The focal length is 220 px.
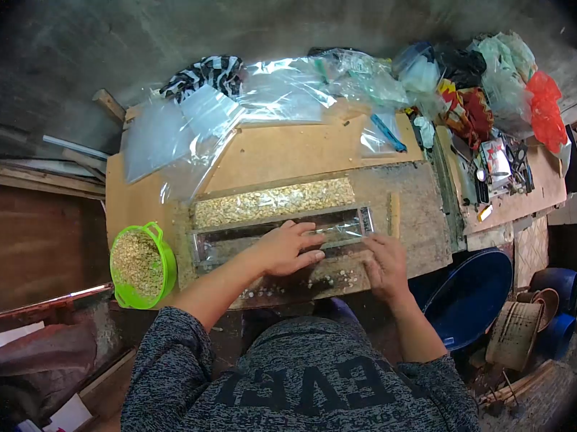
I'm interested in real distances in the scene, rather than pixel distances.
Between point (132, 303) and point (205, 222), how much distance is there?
0.30m

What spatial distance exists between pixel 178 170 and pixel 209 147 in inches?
4.41

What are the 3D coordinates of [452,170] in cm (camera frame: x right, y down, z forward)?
(49.7, -13.8, 52.5)

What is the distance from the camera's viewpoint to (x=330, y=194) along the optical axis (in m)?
0.49

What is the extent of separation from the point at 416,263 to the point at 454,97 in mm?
486

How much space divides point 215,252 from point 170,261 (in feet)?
0.38

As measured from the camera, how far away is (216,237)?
52.8 centimetres

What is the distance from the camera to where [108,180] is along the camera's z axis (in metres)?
0.56

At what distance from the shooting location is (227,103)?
58.0cm

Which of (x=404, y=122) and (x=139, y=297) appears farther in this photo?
(x=404, y=122)

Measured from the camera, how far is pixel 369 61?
581mm

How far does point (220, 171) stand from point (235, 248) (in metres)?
0.21

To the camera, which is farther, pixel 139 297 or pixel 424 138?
pixel 424 138

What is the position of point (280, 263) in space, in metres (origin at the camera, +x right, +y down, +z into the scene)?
(-0.013, 0.085, 0.388)

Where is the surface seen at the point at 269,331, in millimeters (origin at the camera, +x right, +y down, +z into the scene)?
(-38, 239, 412)

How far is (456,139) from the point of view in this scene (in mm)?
520

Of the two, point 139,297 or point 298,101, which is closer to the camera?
point 139,297

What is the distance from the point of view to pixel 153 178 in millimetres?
560

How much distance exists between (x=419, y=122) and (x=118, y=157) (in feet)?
3.28

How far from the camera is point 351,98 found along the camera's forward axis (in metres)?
0.57

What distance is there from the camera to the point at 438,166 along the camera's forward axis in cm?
57.2
